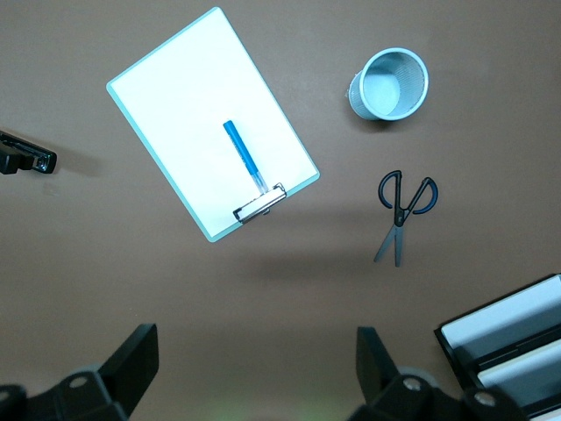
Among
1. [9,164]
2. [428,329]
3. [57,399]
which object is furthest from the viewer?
[428,329]

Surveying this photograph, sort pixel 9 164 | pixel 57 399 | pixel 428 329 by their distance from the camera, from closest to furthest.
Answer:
pixel 57 399 → pixel 9 164 → pixel 428 329

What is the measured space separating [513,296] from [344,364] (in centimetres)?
31.5

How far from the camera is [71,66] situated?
0.541m

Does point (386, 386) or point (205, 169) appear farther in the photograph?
point (205, 169)

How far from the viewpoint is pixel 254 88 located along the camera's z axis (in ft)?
1.762

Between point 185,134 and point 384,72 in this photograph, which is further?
point 185,134

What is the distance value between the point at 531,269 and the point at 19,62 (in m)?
0.919

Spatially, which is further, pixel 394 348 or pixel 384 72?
pixel 394 348

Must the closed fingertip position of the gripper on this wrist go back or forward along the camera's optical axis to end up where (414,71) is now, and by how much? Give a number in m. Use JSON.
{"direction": "forward", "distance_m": 0.292}

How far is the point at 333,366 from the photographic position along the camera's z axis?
0.625 meters

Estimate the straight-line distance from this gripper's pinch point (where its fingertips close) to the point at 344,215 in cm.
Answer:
42.7

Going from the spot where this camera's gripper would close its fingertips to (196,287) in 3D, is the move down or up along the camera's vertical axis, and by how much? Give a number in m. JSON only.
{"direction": "down", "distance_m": 0.074}

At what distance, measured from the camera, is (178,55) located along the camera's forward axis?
53.2 cm

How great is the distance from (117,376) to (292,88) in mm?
497

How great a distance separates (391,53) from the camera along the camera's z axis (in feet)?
1.434

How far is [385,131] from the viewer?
0.544 metres

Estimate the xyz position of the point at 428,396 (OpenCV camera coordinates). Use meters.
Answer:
(0.043, 0.055, 0.099)

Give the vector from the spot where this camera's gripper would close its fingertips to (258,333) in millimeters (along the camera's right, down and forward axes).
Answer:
(-34, 162, 454)

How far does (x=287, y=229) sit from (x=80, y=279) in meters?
0.386

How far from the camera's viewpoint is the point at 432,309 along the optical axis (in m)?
0.598

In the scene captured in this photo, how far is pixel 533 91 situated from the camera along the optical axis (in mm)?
525

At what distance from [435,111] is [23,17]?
66.6cm

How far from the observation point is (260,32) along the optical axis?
0.523 metres

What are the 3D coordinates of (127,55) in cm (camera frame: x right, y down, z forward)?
(-24.7, -24.9, 53.6)

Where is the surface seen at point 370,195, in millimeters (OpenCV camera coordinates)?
(146, -28, 564)

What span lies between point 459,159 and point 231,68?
394 millimetres
